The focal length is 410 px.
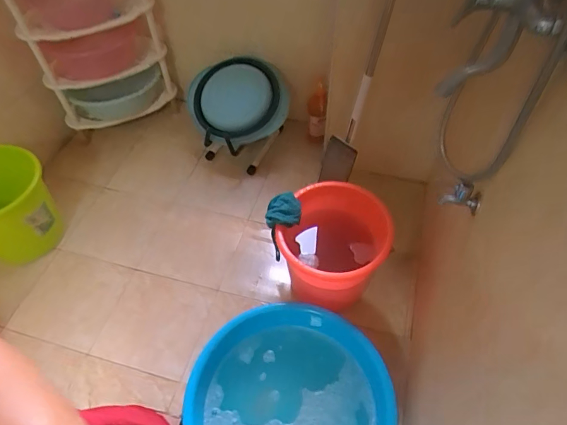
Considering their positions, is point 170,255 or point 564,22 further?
point 170,255

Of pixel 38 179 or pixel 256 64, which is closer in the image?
pixel 38 179

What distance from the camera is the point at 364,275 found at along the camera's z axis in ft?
3.39

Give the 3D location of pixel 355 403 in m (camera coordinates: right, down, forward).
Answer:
(0.181, 0.480, 1.034)

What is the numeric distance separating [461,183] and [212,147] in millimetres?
1077

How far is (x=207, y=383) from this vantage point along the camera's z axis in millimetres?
1071

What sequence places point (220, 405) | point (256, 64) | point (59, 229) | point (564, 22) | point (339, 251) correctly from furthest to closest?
1. point (256, 64)
2. point (59, 229)
3. point (339, 251)
4. point (220, 405)
5. point (564, 22)

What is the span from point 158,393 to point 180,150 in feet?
3.03

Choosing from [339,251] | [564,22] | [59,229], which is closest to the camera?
[564,22]

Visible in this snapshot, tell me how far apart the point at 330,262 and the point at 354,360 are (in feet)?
0.95

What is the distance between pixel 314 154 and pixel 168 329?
874 millimetres

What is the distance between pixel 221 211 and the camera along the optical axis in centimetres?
155.9

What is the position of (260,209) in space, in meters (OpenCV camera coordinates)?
(-0.086, -0.011, 1.544)

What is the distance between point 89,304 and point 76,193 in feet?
1.58

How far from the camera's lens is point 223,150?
1675 millimetres

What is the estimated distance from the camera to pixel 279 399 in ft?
3.45

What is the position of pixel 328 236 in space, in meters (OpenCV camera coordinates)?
(0.134, 0.073, 1.239)

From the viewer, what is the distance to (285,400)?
41.52 inches

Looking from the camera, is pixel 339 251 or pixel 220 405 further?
pixel 339 251

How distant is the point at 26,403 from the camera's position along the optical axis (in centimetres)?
23.1

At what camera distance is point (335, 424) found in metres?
1.02

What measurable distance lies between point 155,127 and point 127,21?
17.16 inches

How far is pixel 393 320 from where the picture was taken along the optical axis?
4.086 feet
